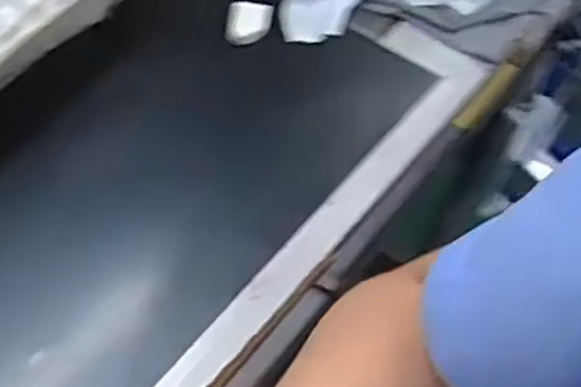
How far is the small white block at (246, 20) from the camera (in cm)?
61.2
